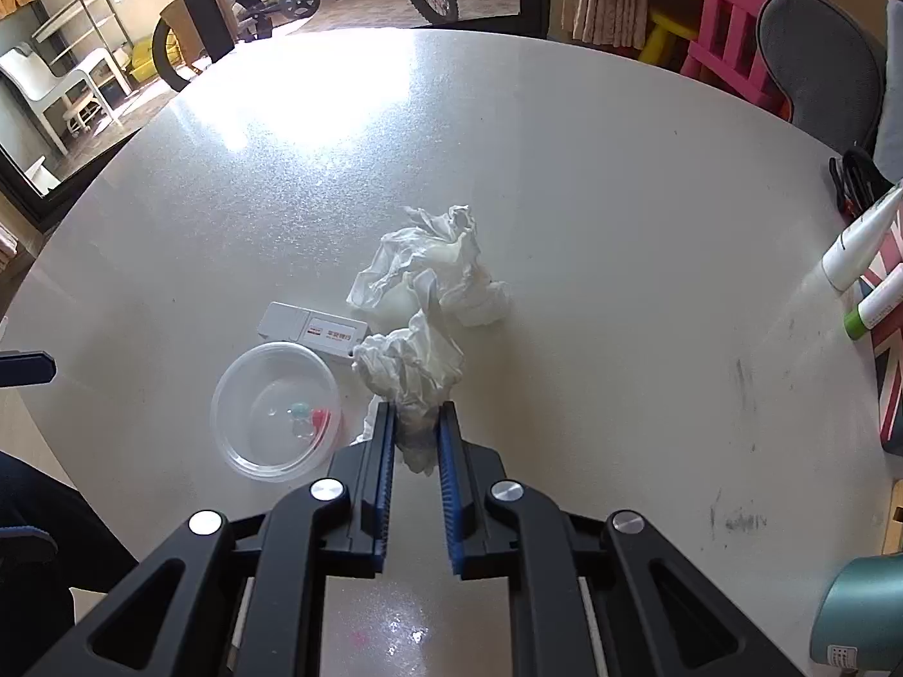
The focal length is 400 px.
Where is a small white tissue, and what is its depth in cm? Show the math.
Position in the image: (413, 367)
Opposite edges: (371, 390), (463, 358)
Size in the image = √((463 - 371)² + (390 - 358)²) = 97 px
True size ≈ 3.0 cm
Distance from the camera = focal length × true size / size in the image = 400 × 3.0 / 97 = 12.4 cm
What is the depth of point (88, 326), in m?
0.230
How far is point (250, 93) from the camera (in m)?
0.354
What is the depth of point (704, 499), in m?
0.126
